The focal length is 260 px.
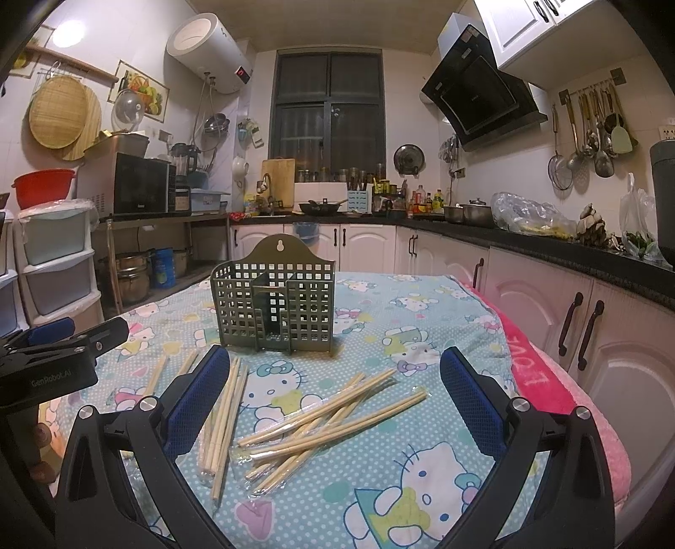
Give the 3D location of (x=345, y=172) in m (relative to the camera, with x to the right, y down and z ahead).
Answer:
(0.094, -0.994, 2.327)

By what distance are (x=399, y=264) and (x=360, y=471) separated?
1.67 meters

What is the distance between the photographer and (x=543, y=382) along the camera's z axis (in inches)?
9.65

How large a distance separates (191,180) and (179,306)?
3.942 feet

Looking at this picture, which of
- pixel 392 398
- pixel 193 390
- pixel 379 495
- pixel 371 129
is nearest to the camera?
pixel 193 390

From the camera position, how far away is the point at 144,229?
1.28 m

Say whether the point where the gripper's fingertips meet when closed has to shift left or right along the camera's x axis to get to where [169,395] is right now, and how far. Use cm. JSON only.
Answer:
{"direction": "left", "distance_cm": 5.6}

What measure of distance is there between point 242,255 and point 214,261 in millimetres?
230

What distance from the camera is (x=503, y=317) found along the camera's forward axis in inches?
17.37

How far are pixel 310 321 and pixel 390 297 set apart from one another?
303 mm

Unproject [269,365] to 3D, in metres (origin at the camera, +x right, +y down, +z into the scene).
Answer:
(-0.087, 0.116, 0.320)

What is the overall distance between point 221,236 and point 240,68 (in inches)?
56.86

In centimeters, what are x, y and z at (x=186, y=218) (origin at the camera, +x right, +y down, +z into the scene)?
(-82.7, -33.1, 124.7)

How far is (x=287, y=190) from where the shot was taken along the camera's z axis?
89.83 inches

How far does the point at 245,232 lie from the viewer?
1.85 metres

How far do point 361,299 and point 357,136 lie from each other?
7.314ft

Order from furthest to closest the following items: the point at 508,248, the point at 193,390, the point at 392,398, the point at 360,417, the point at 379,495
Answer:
1. the point at 508,248
2. the point at 392,398
3. the point at 360,417
4. the point at 379,495
5. the point at 193,390

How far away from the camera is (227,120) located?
1.80 metres

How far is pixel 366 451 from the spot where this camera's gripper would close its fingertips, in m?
0.13

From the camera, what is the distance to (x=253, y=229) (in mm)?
1847

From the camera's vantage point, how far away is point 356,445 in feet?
0.64

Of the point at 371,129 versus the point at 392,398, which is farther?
the point at 371,129

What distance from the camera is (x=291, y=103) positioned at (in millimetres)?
2245

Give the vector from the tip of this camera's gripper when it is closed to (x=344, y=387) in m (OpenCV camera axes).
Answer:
(0.009, 0.090, 0.154)

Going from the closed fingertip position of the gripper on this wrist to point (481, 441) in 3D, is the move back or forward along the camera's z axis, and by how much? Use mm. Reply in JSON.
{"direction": "back", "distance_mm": 66}

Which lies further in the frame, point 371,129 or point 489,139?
point 371,129

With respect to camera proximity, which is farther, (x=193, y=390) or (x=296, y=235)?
(x=296, y=235)
